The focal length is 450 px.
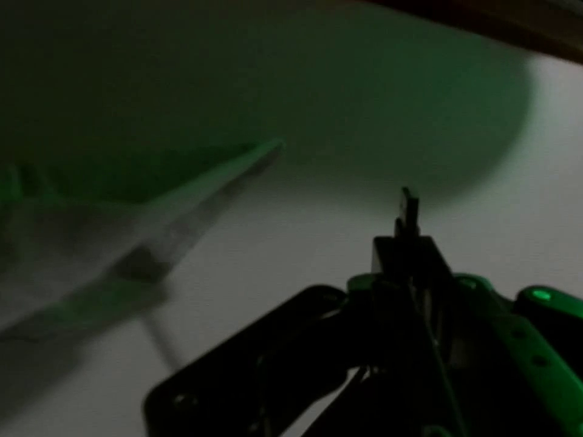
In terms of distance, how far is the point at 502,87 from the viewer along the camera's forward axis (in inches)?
11.44

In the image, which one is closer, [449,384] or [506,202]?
[449,384]

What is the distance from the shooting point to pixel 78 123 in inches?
8.28

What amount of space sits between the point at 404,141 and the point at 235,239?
11.9cm

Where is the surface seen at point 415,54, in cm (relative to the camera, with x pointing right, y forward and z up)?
(7.5, 26.6, 9.9)

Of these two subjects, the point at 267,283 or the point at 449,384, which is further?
the point at 267,283

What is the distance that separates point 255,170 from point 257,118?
2.8cm

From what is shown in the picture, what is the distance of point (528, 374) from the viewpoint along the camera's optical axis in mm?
81

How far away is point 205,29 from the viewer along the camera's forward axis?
0.225 metres

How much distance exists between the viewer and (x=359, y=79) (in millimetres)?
256

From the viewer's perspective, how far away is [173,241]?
22.8cm

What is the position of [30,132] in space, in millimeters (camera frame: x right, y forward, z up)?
(-115, 205, 38)

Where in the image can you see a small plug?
(410, 209)

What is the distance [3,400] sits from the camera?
0.216m

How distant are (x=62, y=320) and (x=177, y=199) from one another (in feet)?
0.258

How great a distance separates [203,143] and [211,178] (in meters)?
0.019

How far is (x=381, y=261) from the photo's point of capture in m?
0.147

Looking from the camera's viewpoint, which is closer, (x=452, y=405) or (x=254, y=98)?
(x=452, y=405)
